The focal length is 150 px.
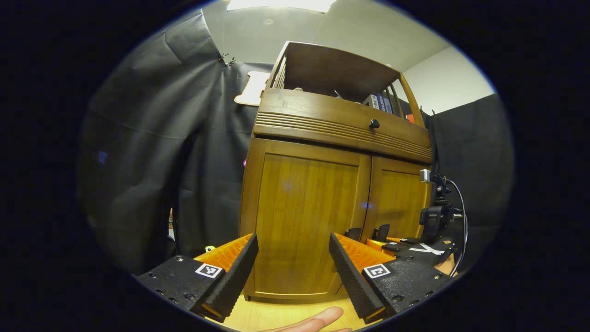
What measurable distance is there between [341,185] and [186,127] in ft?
1.781

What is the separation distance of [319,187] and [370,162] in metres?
0.134

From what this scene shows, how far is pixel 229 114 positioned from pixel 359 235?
27.87 inches

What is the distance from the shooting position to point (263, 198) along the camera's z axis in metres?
0.250

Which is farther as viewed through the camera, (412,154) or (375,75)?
(375,75)

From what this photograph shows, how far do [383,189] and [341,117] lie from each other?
205 mm

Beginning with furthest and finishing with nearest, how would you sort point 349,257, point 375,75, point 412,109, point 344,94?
point 344,94, point 375,75, point 412,109, point 349,257

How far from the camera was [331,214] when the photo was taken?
266 mm

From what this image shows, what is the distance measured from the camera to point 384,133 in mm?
297

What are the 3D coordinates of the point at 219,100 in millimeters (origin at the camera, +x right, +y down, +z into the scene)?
(-369, -384, 589)

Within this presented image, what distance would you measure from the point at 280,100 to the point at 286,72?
0.439m

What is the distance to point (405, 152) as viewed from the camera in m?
0.296

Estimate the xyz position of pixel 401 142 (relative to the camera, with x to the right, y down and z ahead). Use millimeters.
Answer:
(274, -76, 300)

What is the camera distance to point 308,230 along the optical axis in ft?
0.843

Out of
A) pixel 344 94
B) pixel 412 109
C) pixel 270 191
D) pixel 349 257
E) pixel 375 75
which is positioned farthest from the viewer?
pixel 344 94

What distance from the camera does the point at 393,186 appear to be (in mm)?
290

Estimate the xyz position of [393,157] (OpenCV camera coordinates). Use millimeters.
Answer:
(245, -31, 302)

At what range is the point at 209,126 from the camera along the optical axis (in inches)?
22.00

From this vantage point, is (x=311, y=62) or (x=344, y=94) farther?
(x=344, y=94)

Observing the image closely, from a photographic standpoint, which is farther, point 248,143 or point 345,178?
point 248,143

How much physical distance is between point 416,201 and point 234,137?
71.6cm

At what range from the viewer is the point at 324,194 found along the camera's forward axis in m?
0.268

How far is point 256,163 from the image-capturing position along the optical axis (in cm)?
25.4
